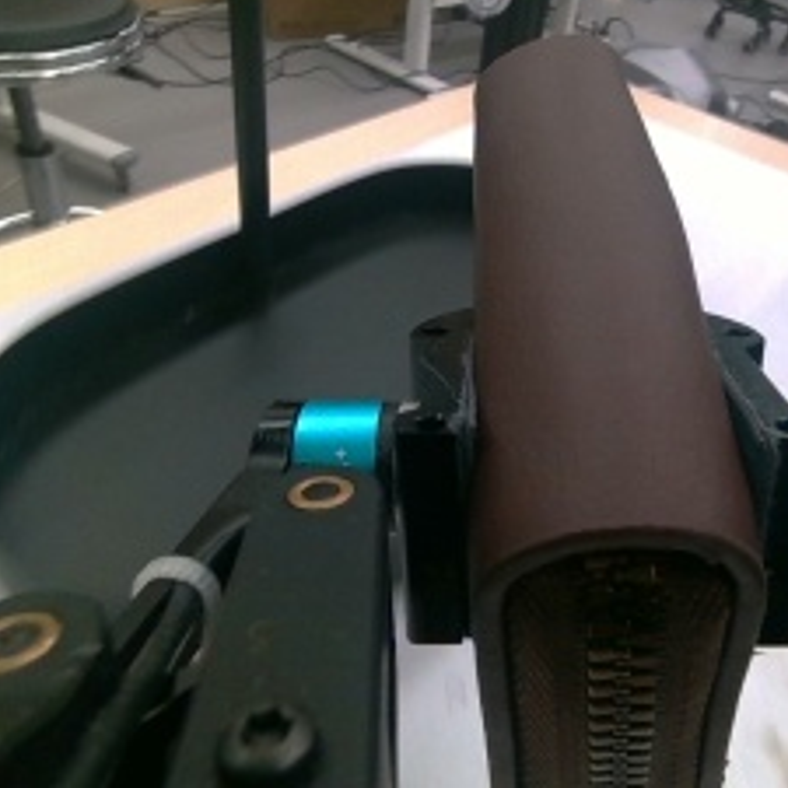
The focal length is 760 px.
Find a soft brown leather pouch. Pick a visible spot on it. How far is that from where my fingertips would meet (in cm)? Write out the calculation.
Where the fingertips would meet: at (576, 418), depth ≈ 11.4 cm
Soft brown leather pouch: at (618, 569), depth ≈ 7.5 cm
Forward = object depth - fingertip depth = 7.5 - 11.4 = -3.9 cm
Right of the fingertips ≈ 0.1 cm
Down from the fingertips ≈ 1.2 cm
Straight-line distance = √(forward² + right² + down²) = √((-3.9)² + 0.1² + 1.2²) = 4.1 cm
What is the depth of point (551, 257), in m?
0.10
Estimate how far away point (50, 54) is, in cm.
85.2
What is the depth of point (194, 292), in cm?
31.1
